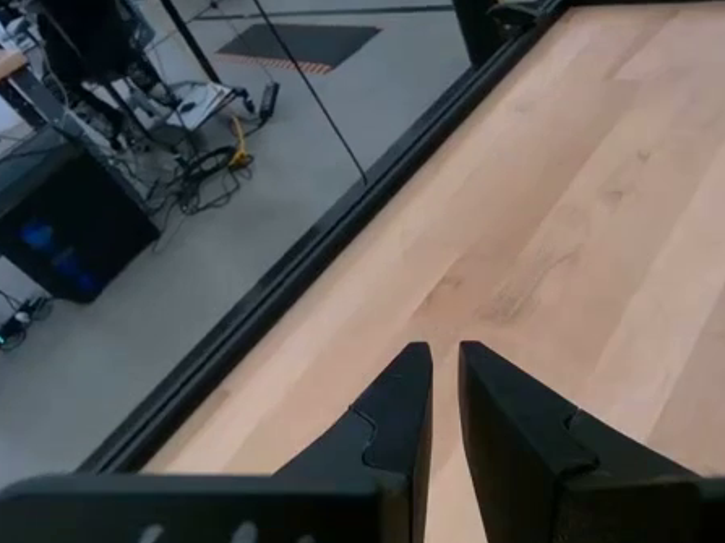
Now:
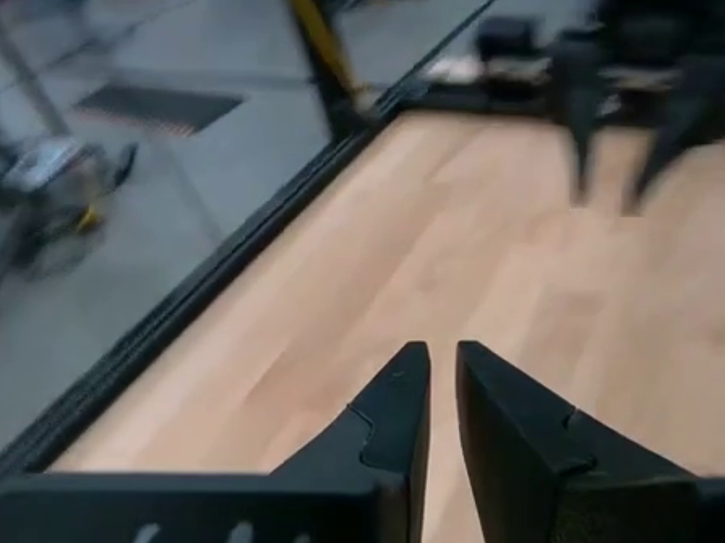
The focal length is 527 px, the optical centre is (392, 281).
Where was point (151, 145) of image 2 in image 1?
[291, 83]
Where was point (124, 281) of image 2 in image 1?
[271, 214]
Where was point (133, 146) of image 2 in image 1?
[275, 86]
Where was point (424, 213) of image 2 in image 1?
[607, 112]
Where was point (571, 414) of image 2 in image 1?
on the gripper
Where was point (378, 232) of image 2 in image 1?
[553, 136]
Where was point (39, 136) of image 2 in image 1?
[192, 82]
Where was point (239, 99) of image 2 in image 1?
[373, 30]
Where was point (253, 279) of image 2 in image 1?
[416, 190]
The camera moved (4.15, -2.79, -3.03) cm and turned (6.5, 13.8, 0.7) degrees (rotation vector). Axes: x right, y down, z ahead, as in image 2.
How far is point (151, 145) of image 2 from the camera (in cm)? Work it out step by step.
Same point in image 1: (291, 83)
Lens distortion: small
Without the rotation = (291, 83) rotated by (-6.5, -13.8, -0.7) degrees = (154, 138)
Parallax in y = 138 - 145 = -7 px, too small to triangulate
Depth: about 299.9 cm
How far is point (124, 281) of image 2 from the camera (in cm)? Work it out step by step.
Same point in image 1: (271, 214)
Lens distortion: small
Without the rotation = (271, 214) rotated by (-6.5, -13.8, -0.7) degrees = (128, 274)
Parallax in y = 274 - 281 = -7 px, too small to triangulate
Depth: about 208.3 cm
